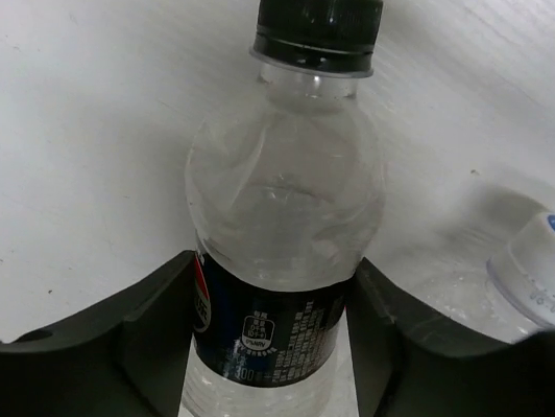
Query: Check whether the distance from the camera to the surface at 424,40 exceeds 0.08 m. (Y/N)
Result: Y
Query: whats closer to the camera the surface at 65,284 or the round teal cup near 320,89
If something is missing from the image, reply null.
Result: null
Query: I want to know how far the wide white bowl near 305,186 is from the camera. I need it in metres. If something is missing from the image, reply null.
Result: null
